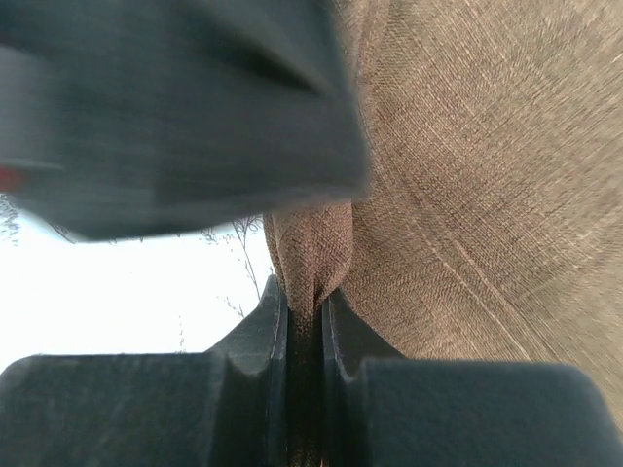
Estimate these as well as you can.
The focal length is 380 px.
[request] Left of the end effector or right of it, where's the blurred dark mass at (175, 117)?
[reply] Confirmed: left.
